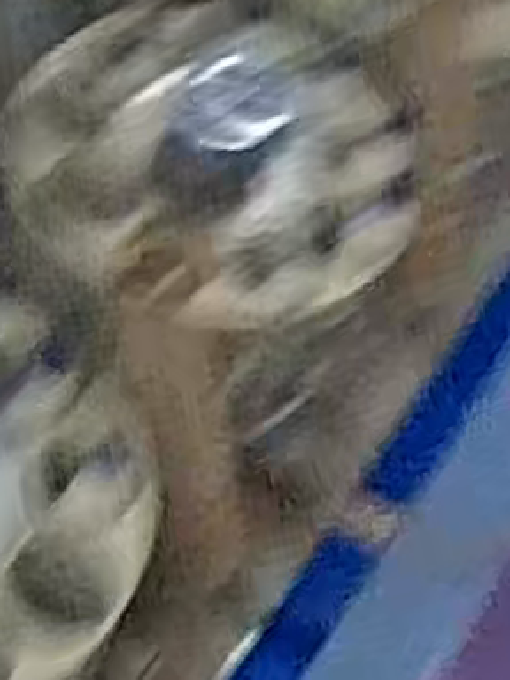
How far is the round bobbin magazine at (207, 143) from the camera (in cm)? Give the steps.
Endpoints: (0, 159), (415, 159)
Actual span ≈ 27.1 cm
Apparent span = 415 − 0 = 415 px
Focal length ≈ 1410 px
Distance = focal length × actual span ÷ apparent span = 1410 × 27.1 ÷ 415 = 92.1 cm
